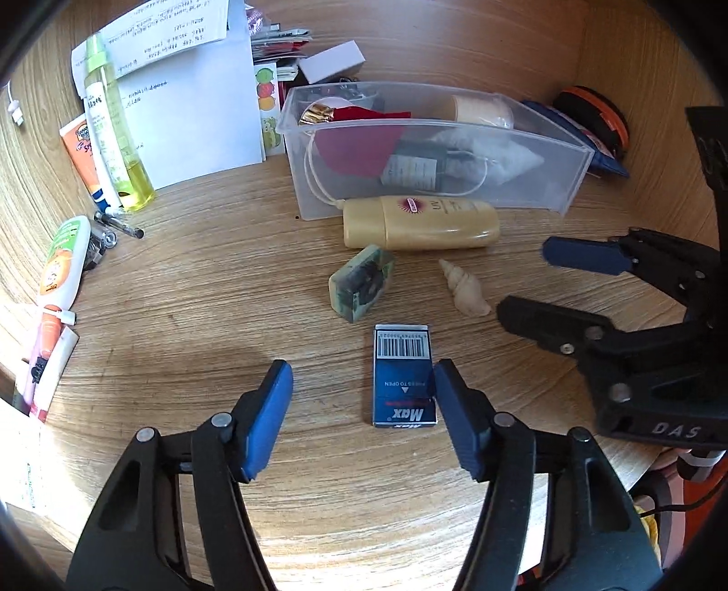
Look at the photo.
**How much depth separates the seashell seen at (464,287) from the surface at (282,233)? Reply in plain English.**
Around 3.2 cm, I think.

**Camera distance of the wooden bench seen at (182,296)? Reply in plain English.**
The depth is 15.2 cm.

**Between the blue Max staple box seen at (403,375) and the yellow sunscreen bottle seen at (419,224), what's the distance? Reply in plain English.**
About 8.9 cm apart.

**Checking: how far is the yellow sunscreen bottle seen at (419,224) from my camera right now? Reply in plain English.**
Approximately 16.0 cm.

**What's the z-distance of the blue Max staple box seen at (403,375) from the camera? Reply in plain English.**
Its depth is about 11.8 cm.

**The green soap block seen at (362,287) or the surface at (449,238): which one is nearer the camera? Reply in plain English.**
Looks like the green soap block seen at (362,287).

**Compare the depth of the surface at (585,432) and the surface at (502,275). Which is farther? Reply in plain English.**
The surface at (502,275) is further.

